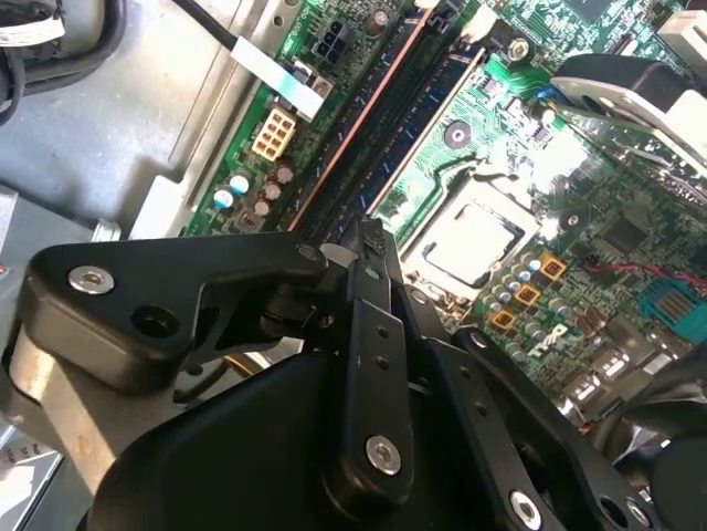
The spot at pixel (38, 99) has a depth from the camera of 18.5 cm.
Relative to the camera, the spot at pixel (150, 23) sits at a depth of 17.4 cm.
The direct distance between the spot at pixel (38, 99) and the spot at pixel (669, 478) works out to 31.0 cm.
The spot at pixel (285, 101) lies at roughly 16.8 cm from the camera.
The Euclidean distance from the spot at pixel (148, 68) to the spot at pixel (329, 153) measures 8.8 cm.
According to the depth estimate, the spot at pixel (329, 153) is 16.8 cm from the camera.
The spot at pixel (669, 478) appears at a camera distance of 17.9 cm.
